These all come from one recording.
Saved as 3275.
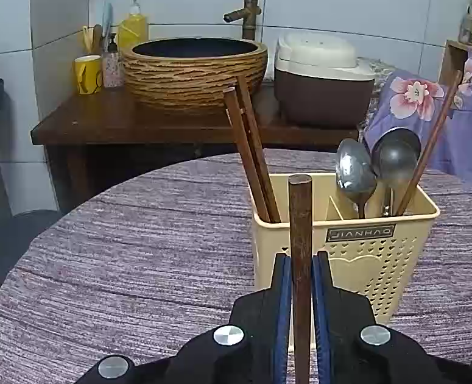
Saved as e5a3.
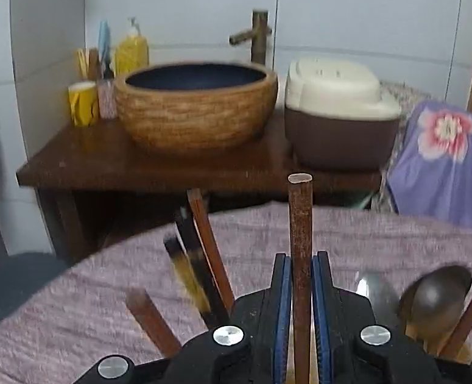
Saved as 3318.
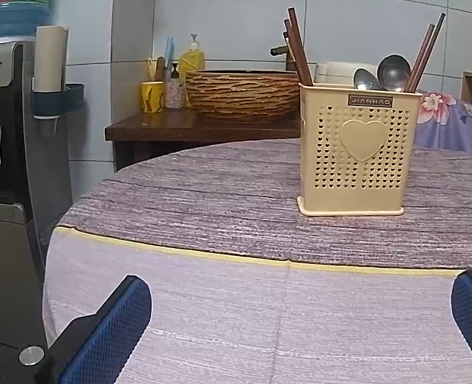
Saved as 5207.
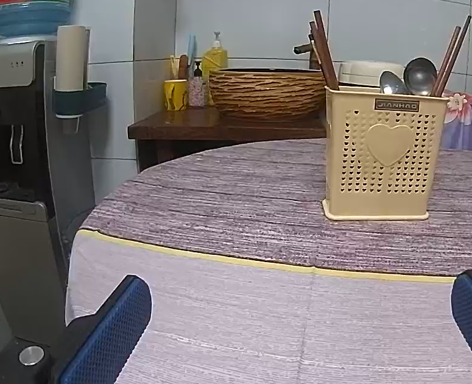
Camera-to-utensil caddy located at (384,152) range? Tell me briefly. Close to 40.1 cm.
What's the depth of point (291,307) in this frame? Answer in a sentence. Its depth is about 29.0 cm.
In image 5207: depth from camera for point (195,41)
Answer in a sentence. Point (195,41) sits about 137.2 cm away.
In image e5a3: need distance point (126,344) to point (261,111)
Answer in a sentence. It comes to 55.2 cm.
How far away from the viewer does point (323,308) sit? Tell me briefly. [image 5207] About 28.7 cm.
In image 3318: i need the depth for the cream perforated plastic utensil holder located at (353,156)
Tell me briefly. Approximately 41.7 cm.
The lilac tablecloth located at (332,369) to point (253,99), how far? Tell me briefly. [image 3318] roughly 86.9 cm
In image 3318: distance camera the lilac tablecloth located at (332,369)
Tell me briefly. 21.6 cm or so.
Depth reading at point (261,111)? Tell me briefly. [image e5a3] 77.4 cm, roughly.
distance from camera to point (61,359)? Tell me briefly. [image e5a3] Approximately 34.2 cm.
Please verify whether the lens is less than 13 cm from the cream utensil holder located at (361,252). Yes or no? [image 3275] no
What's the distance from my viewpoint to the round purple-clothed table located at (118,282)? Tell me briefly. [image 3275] Around 40.5 cm.
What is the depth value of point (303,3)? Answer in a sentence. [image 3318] Point (303,3) sits about 128.2 cm away.
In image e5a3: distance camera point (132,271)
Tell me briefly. About 47.0 cm from the camera.
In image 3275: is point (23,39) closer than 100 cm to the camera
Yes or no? yes
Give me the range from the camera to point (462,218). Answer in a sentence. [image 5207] The camera is 41.9 cm from point (462,218).
